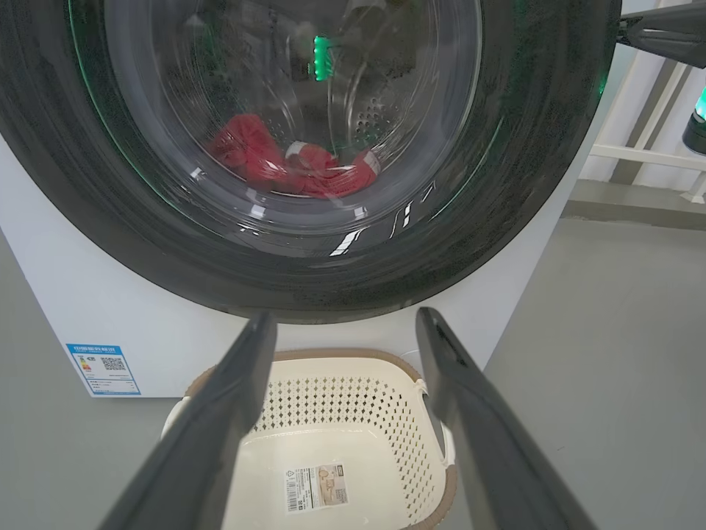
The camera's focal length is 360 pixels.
Report the depth value at the red clothes near [291, 157].
A: 0.420 m
B: 1.994 m
C: 0.193 m
D: 0.916 m
Answer: A: 0.420 m
Is it the case that pixel [371, 381] lies farther from the camera than the washing machine near [71, 308]?
A: No
B: Yes
Answer: B: Yes
How far does pixel [66, 325] lie from the point of view of this shot?
A: 0.411 m
B: 0.210 m
Answer: A: 0.411 m
